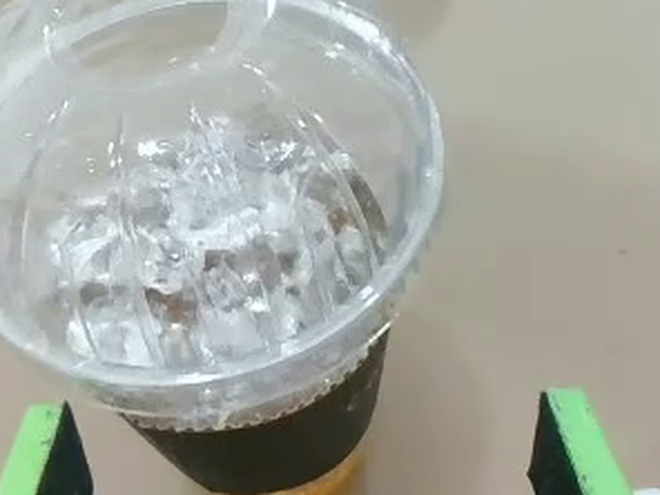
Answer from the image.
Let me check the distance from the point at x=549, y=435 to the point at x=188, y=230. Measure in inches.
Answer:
2.4 inches
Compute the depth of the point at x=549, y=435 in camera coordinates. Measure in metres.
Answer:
0.119 metres
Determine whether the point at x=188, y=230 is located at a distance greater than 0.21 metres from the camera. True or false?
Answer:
false
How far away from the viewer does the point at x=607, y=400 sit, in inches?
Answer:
10.3 inches
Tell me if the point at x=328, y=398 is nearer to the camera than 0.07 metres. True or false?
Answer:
false
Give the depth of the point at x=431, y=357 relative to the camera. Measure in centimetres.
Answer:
27.5 centimetres
